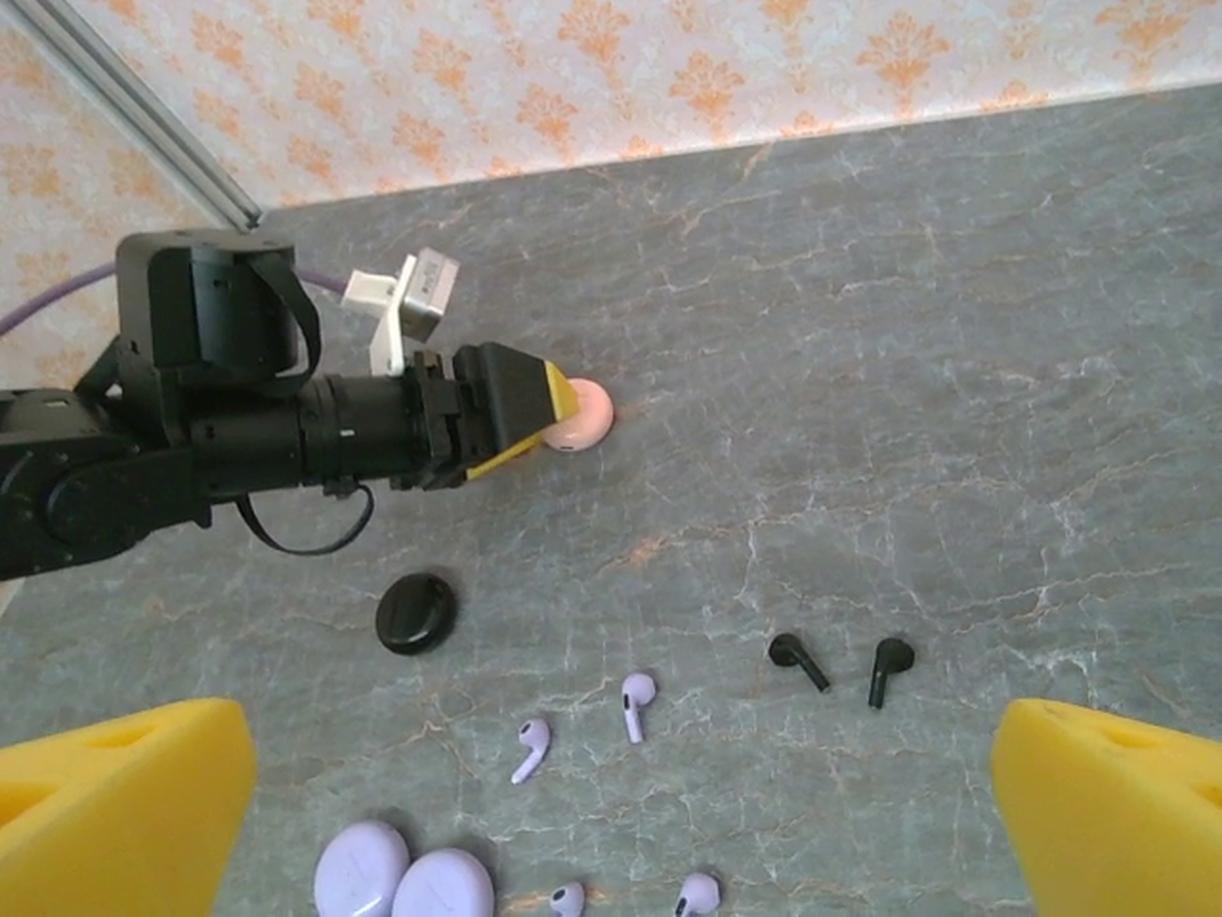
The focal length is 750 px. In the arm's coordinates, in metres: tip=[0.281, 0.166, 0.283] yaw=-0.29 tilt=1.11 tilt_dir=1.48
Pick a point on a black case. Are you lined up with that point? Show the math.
Black case: at (415, 612)
Going straight down, the gripper lands at: (867, 897)
Error right in the picture ~ -0.222 m
Error up in the picture ~ 0.148 m
Picture right, in the arm's axes = (cos(yaw), sin(yaw)) = (cos(-0.29), sin(-0.29)) = (0.958, -0.286)
Picture up, in the arm's axes = (-sin(yaw), cos(yaw)) = (0.286, 0.958)
Move = error right * picture right + error up * picture up = -0.222 * (0.958, -0.286) + 0.148 * (0.286, 0.958) = (-0.170, 0.205) m
Goal = tip + move = (0.281, 0.166) + (-0.170, 0.205) = (0.111, 0.371) m
Length of the move = sqrt((-0.170)**2 + 0.205**2) = 0.266 m
Lined up (within 0.02 m)? 0.266 >= 0.02, so no
